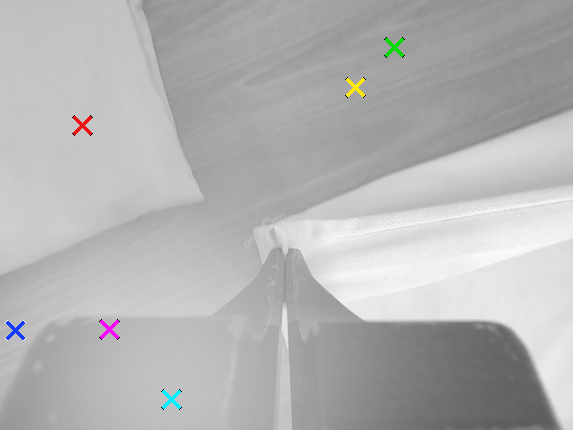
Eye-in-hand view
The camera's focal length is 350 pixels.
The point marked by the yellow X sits 9.5 in from the camera.
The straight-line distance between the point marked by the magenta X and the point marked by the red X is 8.5 in.
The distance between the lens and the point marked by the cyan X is 1.2 in.
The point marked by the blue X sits 9.1 in from the camera.
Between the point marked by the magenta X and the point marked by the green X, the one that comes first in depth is the point marked by the magenta X.
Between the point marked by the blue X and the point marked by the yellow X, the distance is 11.1 in.
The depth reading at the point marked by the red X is 8.3 in.
